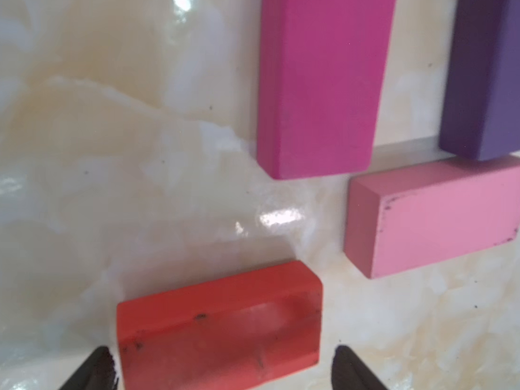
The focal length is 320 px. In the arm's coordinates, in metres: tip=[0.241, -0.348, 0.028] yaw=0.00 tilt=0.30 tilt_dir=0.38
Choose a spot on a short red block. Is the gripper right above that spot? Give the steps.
Short red block: at (217, 342)
Going straight down, the gripper lands at: (224, 365)
Error right in the picture ≈ -0.003 m
Error up in the picture ≈ 0.010 m
Picture right, in the arm's axes = (cos(yaw), sin(yaw)) = (cos(0.00), sin(0.00)) = (1.000, 0.000)
Picture up, in the arm's axes = (-sin(yaw), cos(yaw)) = (0.000, 1.000)
Move = error right * picture right + error up * picture up = -0.003 * (1.000, 0.000) + 0.010 * (0.000, 1.000) = (-0.003, 0.010) m
Target = tip + move = (0.241, -0.348) + (-0.003, 0.010) = (0.238, -0.338) m
Length of the move = sqrt((-0.003)^2 + 0.010^2) = 0.010 m
Lined up (within 0.02 m)? 0.010 < 0.02, so yes
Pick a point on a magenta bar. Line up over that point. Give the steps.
Magenta bar: at (325, 42)
Going straight down, the gripper lands at: (224, 365)
Error right in the picture ≈ 0.023 m
Error up in the picture ≈ 0.084 m
Picture right, in the arm's axes = (cos(yaw), sin(yaw)) = (cos(0.00), sin(0.00)) = (1.000, 0.000)
Picture up, in the arm's axes = (-sin(yaw), cos(yaw)) = (0.000, 1.000)
Move = error right * picture right + error up * picture up = 0.023 * (1.000, 0.000) + 0.084 * (0.000, 1.000) = (0.023, 0.084) m
Target = tip + move = (0.241, -0.348) + (0.023, 0.084) = (0.264, -0.264) m
Length of the move = sqrt(0.023^2 + 0.084^2) = 0.087 m
Lined up before moving (within 0.02 m)? 0.087 >= 0.02, so no
